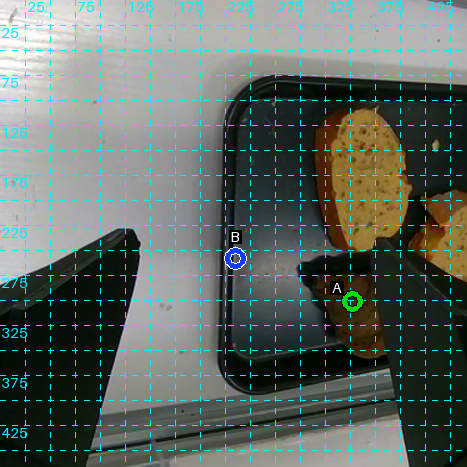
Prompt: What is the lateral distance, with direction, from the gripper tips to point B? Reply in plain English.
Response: My estimate is 2.2 cm left.

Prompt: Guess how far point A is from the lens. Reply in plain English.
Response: 37.0 cm.

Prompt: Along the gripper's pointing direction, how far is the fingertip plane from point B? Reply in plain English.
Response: About 10.7 cm.

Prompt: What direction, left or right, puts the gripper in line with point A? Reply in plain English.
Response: Right.

